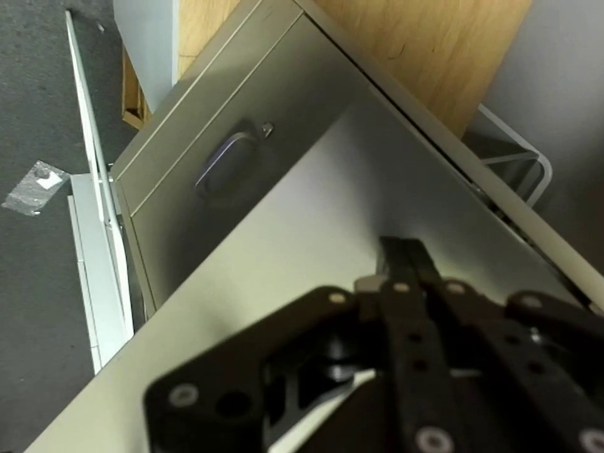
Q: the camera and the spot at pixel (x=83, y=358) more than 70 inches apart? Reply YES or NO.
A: YES
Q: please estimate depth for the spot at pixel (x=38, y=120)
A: 56.5 inches
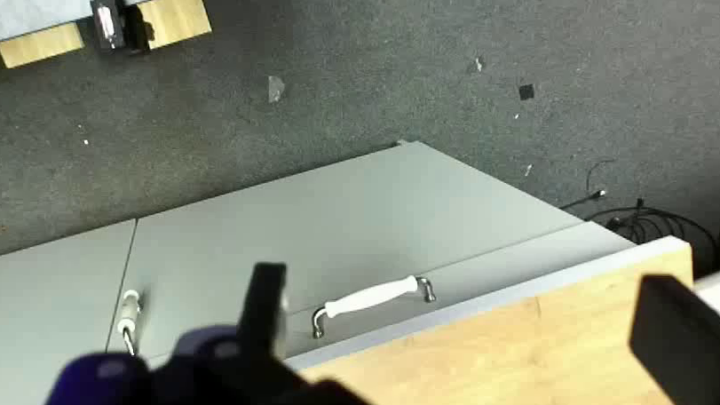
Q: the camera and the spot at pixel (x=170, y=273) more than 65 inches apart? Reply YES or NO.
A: NO
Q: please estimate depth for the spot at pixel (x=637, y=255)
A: 27.7 inches
